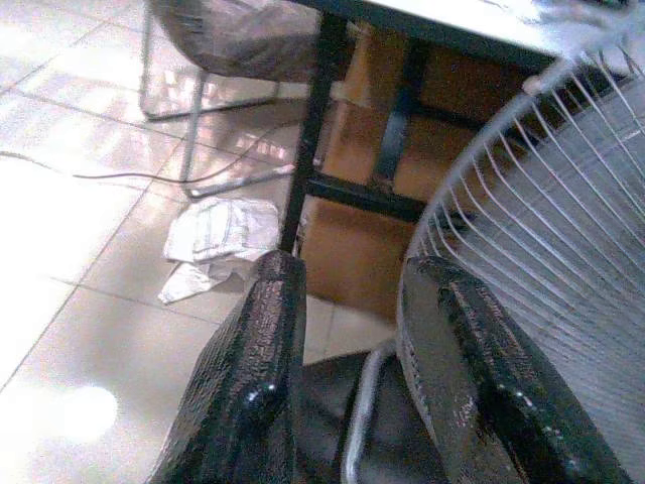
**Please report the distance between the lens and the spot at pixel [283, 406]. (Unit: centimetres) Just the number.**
6.2

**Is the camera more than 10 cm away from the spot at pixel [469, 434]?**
no

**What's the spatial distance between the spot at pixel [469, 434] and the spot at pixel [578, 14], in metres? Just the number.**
0.354

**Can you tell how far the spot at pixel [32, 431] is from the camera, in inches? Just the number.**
27.3

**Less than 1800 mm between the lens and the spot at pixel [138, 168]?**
yes

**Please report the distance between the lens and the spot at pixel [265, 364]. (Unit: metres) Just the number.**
0.061

